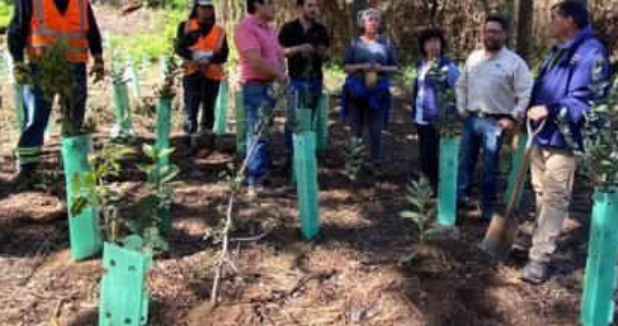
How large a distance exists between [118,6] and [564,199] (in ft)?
58.1

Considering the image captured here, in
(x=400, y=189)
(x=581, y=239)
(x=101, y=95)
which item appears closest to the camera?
(x=581, y=239)

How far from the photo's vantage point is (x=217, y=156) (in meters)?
5.81

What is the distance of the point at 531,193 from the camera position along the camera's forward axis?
18.2 feet

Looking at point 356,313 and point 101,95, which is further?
point 101,95

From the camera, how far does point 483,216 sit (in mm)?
4564

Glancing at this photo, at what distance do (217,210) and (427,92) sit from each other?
188cm

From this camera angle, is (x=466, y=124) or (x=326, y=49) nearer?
(x=466, y=124)

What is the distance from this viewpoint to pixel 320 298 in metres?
3.18

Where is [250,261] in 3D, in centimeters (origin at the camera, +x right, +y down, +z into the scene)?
(-32, 56, 345)

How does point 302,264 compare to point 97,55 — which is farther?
point 97,55

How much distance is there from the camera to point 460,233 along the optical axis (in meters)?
4.18

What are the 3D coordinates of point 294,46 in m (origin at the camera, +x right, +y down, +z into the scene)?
(-0.12, -1.04, 5.22)

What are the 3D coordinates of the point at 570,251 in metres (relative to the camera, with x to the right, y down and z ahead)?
(1.81, 0.61, 4.05)

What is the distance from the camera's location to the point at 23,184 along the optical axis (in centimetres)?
448

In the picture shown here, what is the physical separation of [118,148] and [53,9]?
72.0 inches

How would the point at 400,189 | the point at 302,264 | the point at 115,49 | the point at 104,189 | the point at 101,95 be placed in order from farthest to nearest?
the point at 115,49 > the point at 101,95 > the point at 400,189 > the point at 302,264 > the point at 104,189

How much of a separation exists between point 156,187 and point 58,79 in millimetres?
1107

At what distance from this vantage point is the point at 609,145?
275 cm

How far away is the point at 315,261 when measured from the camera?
3557 mm

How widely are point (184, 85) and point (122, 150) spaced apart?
10.3ft

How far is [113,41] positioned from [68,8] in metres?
11.2

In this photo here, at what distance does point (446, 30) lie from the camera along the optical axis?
12903 mm
